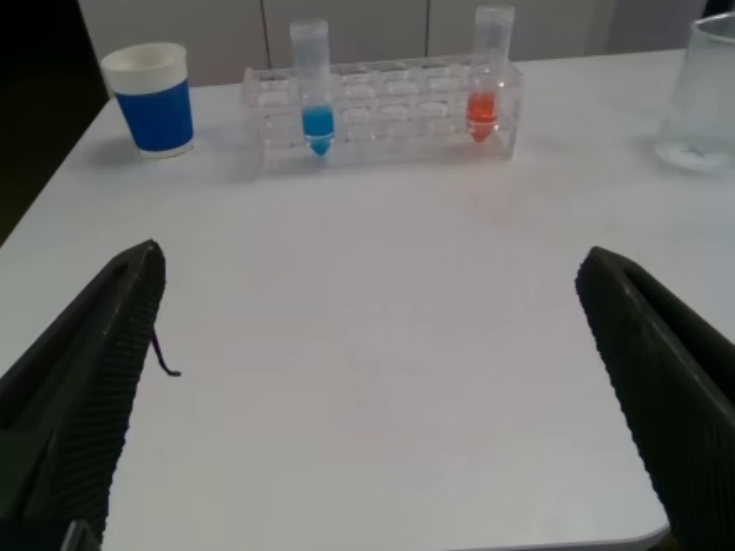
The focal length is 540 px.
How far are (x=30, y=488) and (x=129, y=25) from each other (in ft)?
4.464

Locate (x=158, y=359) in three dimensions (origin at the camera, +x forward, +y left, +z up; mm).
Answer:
(319, 128, -51)

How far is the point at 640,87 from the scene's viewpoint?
24.09 inches

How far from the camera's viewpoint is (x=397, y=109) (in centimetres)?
46.3

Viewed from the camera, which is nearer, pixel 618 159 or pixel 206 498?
pixel 206 498

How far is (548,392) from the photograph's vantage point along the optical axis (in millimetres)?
301

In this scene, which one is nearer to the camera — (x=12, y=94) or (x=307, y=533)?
(x=307, y=533)

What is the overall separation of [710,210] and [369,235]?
259mm

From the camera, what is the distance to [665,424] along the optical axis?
8.9cm

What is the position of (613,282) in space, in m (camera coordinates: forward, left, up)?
(0.106, -0.046, -0.001)

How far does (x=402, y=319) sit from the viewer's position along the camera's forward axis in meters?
0.344

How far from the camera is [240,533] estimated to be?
0.241 m

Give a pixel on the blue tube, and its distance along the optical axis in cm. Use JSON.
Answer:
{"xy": [315, 92], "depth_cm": 46.2}

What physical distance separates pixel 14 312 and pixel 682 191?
0.513 meters

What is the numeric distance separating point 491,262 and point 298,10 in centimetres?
112.5

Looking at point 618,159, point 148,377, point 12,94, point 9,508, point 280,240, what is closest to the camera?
point 9,508

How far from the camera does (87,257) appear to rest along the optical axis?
0.400 metres

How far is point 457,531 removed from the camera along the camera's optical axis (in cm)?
24.4
